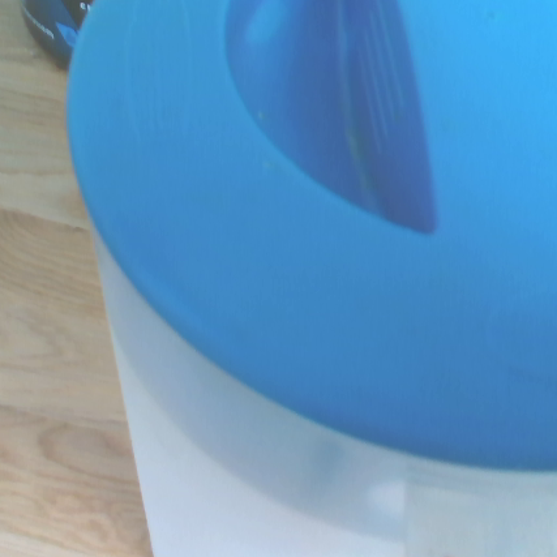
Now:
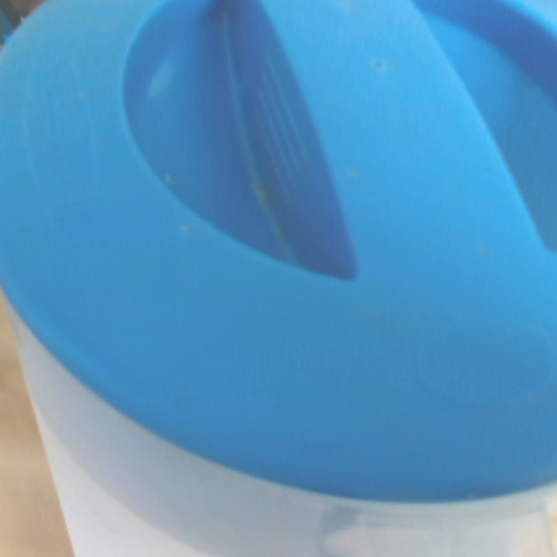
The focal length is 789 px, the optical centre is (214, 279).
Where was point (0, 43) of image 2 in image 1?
[54, 32]
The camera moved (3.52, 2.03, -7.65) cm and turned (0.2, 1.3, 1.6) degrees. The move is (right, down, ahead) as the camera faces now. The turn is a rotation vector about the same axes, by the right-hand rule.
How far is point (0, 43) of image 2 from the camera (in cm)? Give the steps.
In image 1: (54, 32)
Lens distortion: small
With the camera's turn undone = (54, 32) rotated by (-0.2, -1.3, -1.6) degrees = (29, 39)
Parallax in x = 29 - 0 = 29 px
Pixels from centre = 29 - 214 = -185 px
Depth = (focal length * move right - pixels from centre * move ahead) / parallax = (789 * 3.52 - (-185) * (-7.65)) / 29 = (2777.28 - 1415.25) / 29 = 1362.03 / 29 = 47.0 cm
